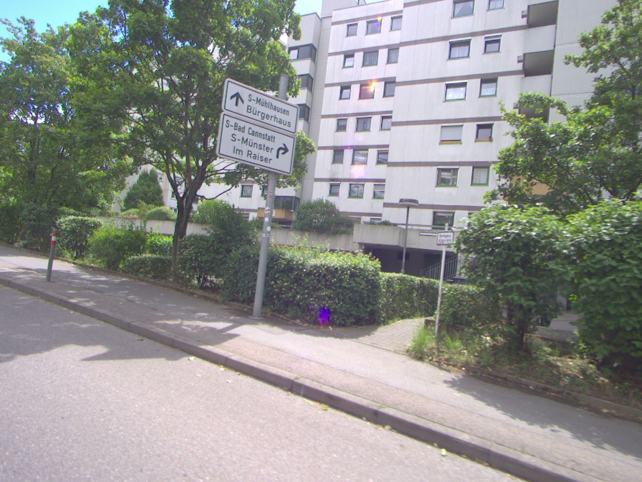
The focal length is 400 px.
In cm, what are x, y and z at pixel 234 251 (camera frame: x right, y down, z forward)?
(-184, 22, 848)

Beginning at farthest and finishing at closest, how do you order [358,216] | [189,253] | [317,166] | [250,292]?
[317,166] > [358,216] > [189,253] > [250,292]

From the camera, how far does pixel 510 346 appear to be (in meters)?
5.68

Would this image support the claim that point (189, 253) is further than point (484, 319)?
Yes

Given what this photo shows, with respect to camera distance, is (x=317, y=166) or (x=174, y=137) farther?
(x=317, y=166)

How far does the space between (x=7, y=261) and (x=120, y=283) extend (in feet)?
13.3

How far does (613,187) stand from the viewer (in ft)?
25.1

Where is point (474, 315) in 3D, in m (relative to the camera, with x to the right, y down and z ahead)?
(2.53, 1.18, 6.47)

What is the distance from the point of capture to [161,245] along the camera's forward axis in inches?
711

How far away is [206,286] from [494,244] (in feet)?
22.6

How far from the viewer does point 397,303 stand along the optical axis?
8.95 metres

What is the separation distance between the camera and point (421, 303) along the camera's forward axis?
1036 cm

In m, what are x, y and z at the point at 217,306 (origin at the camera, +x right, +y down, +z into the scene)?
(-2.09, 1.28, 8.00)

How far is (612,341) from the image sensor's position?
5.56 meters

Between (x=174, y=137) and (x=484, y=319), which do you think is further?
(x=174, y=137)

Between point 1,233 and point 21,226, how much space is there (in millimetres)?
748

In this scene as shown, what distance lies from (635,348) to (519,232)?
1885mm

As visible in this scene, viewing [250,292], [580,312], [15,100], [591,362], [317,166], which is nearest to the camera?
[580,312]

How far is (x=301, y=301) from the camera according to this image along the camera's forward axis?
7459 millimetres

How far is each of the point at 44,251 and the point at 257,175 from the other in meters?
9.71

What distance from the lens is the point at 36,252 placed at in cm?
1381

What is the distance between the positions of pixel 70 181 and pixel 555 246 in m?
16.0

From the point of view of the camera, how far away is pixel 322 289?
7.41 m
